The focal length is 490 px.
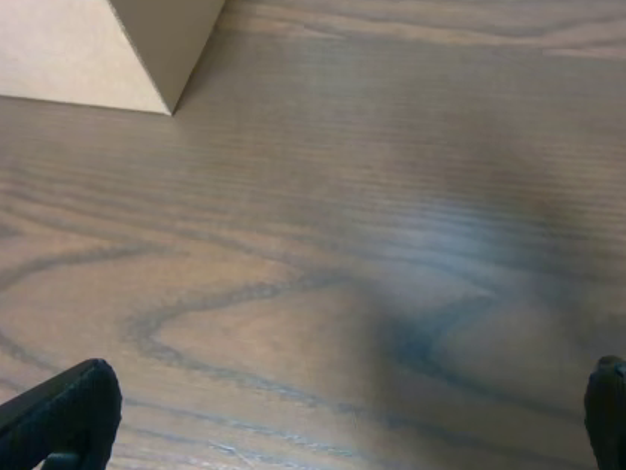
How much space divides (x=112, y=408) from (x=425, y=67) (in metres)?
0.290

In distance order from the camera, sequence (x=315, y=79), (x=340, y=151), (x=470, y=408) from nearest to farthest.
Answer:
(x=470, y=408)
(x=340, y=151)
(x=315, y=79)

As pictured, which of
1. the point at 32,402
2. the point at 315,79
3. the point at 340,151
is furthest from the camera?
the point at 315,79

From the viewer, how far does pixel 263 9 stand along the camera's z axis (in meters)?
0.365

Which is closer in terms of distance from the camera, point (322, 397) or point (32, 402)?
point (32, 402)

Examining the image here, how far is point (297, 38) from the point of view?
1.139 feet

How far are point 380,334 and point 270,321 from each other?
0.057 meters

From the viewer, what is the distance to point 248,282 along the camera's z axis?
10.39 inches

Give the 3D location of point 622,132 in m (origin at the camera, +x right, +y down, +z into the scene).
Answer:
(0.189, -0.063, 0.279)

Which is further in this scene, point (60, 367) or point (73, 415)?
point (60, 367)

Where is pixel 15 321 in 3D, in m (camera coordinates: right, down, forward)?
(-0.158, 0.046, 0.270)

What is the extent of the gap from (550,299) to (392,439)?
0.106m

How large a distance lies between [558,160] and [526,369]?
4.99 inches

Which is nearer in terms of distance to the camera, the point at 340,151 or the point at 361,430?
the point at 361,430

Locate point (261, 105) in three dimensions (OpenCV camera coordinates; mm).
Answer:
(-33, -86, 321)

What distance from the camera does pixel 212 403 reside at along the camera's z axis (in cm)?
23.8

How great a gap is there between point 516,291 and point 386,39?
0.200 m

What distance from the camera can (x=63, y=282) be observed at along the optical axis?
0.277 m

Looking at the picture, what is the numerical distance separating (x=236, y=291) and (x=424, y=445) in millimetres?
120

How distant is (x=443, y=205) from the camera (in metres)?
0.271

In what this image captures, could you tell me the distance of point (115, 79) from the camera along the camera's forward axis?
0.996 ft

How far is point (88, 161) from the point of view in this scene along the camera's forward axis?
315 mm

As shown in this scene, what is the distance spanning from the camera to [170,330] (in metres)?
0.257
